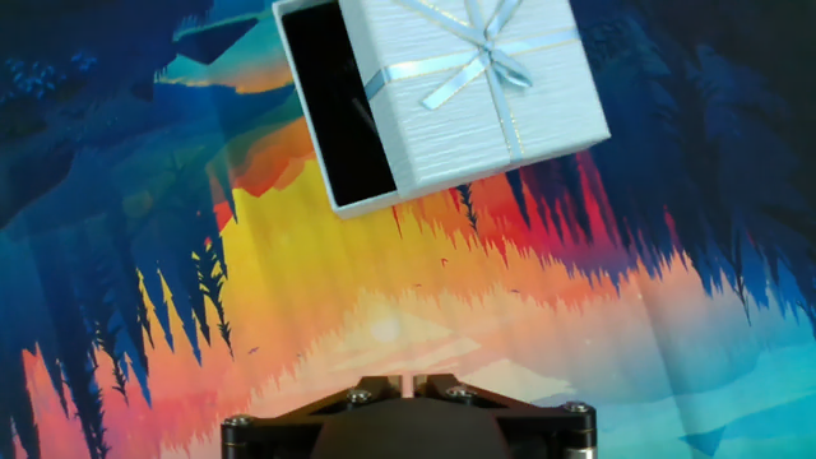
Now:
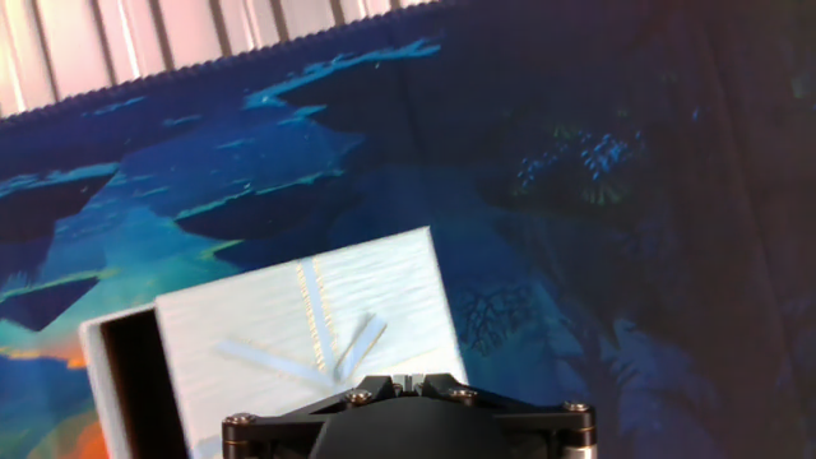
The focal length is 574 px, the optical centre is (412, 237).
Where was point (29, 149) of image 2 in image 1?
out of view
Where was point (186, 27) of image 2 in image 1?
out of view
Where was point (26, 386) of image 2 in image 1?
[199, 111]
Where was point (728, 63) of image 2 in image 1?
out of view
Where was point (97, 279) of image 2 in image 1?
[257, 20]
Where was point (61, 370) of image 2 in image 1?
[231, 95]
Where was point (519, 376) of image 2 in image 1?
[617, 95]
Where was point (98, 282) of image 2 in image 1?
[258, 22]
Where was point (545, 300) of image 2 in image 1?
[636, 30]
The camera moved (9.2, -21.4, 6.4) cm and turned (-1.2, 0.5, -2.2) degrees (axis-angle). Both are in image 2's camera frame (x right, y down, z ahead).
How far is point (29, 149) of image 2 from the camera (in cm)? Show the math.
Same point in image 1: out of view, so can't triangulate
Depth ~ 38.8 cm
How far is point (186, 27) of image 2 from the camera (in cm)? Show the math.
Same point in image 1: out of view, so can't triangulate
Depth ~ 39.6 cm
